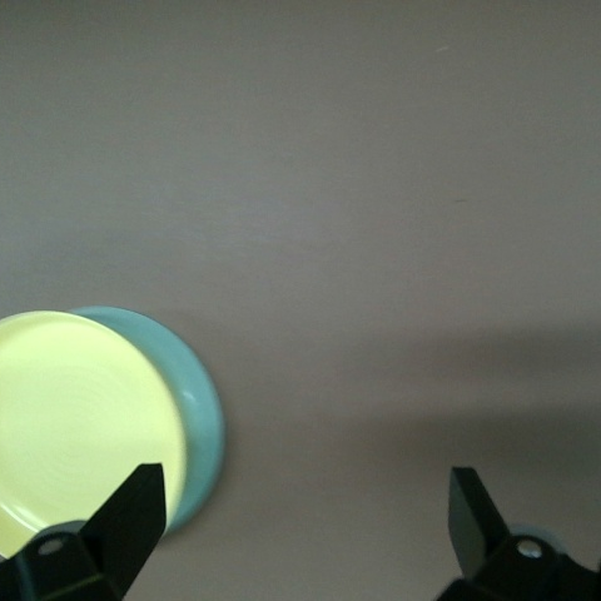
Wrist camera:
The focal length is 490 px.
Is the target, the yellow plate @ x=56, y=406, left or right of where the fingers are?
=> Left.
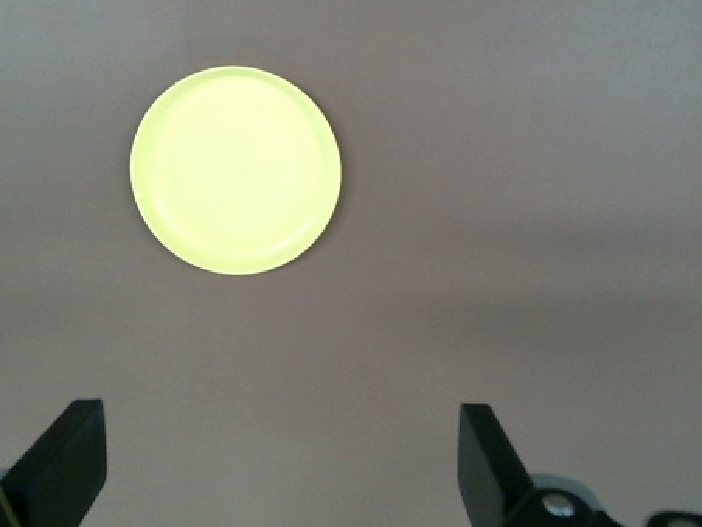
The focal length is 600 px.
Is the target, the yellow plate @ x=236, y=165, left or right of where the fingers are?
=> Left.
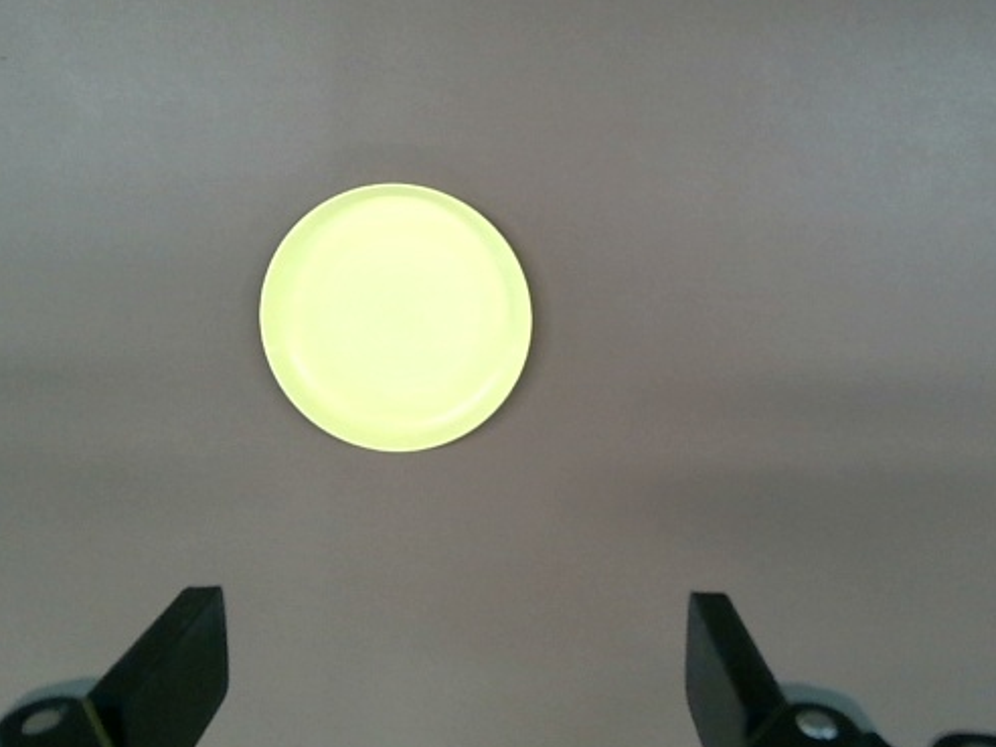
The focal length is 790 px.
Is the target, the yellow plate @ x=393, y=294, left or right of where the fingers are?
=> Left.
